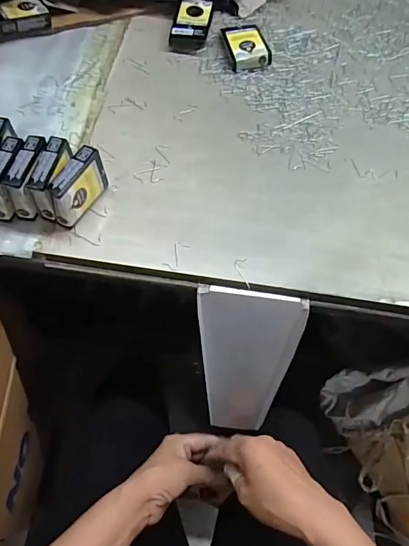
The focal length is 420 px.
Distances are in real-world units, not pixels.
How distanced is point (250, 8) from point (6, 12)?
366mm

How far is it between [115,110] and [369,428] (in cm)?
67.3

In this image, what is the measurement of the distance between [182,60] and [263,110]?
152 mm

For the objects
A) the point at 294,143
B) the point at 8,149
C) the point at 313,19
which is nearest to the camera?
the point at 8,149

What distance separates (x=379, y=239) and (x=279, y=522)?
30.9 cm

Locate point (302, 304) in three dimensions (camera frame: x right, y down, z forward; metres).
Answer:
(0.104, 0.034, 0.442)

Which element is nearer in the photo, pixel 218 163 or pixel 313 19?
pixel 218 163

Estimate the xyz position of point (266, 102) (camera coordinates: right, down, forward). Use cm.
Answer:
(8.4, -23.1, 57.1)

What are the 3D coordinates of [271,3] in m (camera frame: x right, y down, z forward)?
(0.110, -0.441, 0.688)

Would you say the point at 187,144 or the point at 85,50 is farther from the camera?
the point at 85,50

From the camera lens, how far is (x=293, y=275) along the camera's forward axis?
1.469ft

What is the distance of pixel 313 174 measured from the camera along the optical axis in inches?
20.29

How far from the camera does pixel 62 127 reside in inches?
21.00

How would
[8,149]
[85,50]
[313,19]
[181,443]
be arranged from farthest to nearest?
[313,19]
[85,50]
[181,443]
[8,149]

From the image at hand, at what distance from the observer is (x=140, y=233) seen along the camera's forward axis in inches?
18.17

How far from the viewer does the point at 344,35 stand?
0.657m

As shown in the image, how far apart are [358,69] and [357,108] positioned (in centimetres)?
8.6

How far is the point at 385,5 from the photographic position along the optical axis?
703 millimetres

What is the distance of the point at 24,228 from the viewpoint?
45.4 cm

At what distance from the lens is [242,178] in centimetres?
50.9

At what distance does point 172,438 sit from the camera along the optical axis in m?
0.488

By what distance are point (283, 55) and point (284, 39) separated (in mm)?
38

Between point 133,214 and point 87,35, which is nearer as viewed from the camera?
point 133,214
